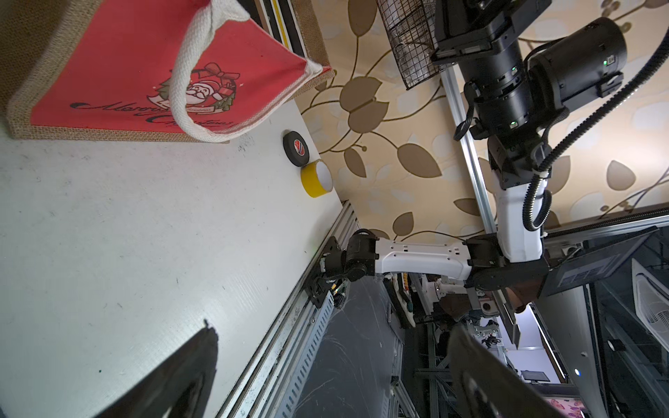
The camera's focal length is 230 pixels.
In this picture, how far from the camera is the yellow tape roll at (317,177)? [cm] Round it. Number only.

60

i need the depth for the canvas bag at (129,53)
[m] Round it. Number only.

0.19

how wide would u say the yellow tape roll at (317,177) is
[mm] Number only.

85

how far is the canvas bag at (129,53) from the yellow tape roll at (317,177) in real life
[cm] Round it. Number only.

43

